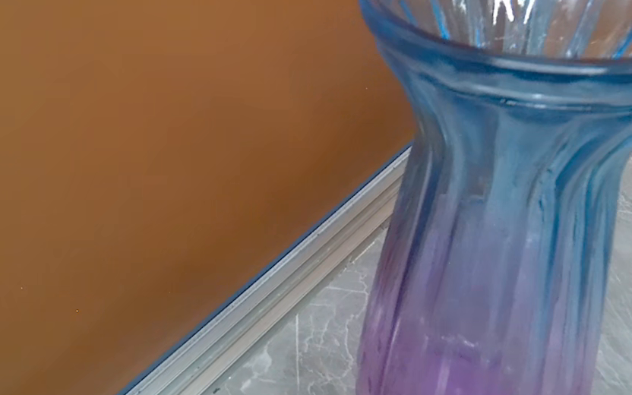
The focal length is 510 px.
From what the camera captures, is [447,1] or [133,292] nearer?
[447,1]

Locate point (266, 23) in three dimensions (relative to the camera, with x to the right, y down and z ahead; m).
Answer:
(-0.032, -0.099, 0.307)

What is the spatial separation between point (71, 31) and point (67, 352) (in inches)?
7.02

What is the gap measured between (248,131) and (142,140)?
0.079 metres

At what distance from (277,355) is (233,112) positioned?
0.470 feet

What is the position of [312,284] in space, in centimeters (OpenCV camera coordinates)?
(-0.5, 5.5, 35.4)

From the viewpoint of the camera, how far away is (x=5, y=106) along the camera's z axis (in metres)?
0.211

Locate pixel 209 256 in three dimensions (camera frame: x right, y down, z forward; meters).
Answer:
(-0.077, 0.038, 0.353)

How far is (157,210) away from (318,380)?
134 mm

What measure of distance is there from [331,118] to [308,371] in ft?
0.586

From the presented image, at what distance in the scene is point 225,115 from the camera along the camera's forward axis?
0.312 metres

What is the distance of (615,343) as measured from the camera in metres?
0.313

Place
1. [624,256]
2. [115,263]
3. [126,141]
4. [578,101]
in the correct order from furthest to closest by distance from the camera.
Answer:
[624,256] → [115,263] → [126,141] → [578,101]

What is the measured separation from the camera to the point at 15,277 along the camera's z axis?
0.819 feet

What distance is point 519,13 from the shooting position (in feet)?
0.566

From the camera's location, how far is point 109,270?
294 millimetres

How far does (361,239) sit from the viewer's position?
1.265 ft

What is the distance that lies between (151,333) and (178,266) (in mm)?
49

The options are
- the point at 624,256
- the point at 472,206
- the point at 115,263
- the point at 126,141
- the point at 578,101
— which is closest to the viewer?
the point at 578,101

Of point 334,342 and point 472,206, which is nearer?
point 472,206

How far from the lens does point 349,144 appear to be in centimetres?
42.9

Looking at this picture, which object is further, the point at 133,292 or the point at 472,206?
the point at 133,292

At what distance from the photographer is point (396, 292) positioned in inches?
8.02
